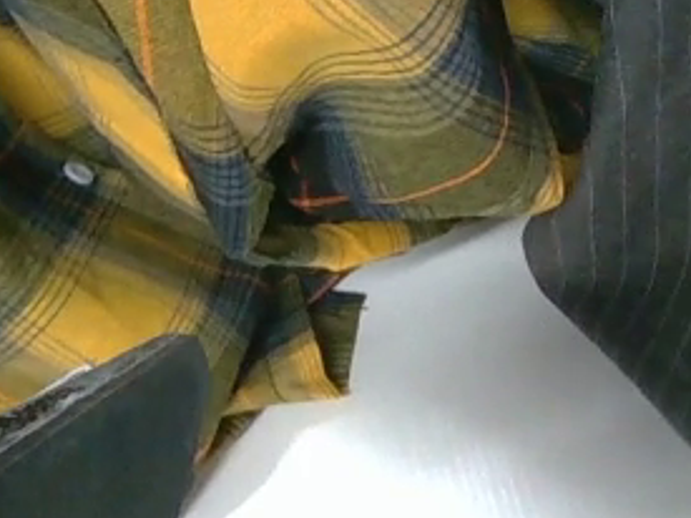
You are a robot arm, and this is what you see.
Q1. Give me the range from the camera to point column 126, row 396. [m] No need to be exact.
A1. 0.13 metres

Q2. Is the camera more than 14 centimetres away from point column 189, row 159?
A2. Yes

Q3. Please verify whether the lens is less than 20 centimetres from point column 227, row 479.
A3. No

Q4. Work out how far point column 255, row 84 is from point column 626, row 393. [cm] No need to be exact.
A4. 24 centimetres

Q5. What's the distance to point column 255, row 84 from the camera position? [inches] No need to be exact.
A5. 9 inches

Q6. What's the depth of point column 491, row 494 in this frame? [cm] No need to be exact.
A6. 40 centimetres

